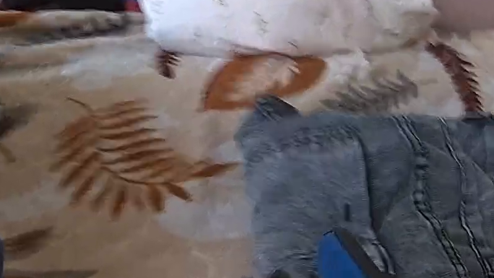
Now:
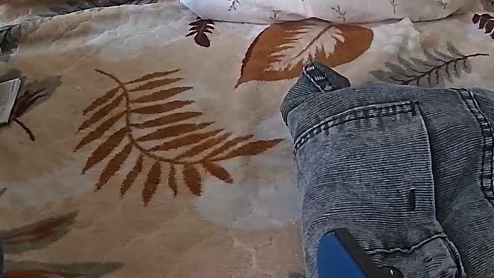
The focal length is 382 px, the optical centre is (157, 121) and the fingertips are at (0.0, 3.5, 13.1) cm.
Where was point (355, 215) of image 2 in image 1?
[296, 226]
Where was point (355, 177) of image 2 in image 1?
[296, 194]
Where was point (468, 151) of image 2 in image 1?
[401, 170]
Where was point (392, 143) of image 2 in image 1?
[330, 164]
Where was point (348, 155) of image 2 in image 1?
[292, 176]
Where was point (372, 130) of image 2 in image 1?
[314, 154]
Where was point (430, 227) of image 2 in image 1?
[364, 235]
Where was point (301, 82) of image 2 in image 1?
[252, 113]
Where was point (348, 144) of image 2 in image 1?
[292, 166]
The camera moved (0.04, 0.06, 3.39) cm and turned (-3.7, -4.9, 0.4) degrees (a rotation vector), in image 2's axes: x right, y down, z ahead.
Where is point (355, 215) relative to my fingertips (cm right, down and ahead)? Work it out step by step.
Match in image 1: (296, 226)
Lens distortion: too large to triangulate
Estimated depth ≈ 16.2 cm
Right of the camera ≈ 9.5 cm
Down from the camera ≈ 4.5 cm
Offset = (right, down, depth) - fingertips = (9.5, 4.5, 16.2) - (0.0, 3.5, 13.1) = (9.5, 1.0, 3.1) cm
Is that point where the fingertips would close? no
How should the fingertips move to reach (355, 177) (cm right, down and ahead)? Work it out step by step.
Match in image 1: (296, 194)
Lens distortion: too large to triangulate
Estimated depth ≈ 17.3 cm
Right of the camera ≈ 10.0 cm
Down from the camera ≈ 2.8 cm
Offset = (right, down, depth) - fingertips = (10.0, 2.8, 17.3) - (0.0, 3.5, 13.1) = (10.0, -0.7, 4.2) cm
Is that point where the fingertips would close? no
